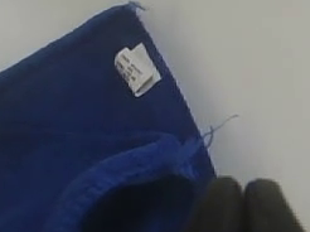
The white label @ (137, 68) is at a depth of 34 centimeters.
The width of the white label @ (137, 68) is 2 centimeters.
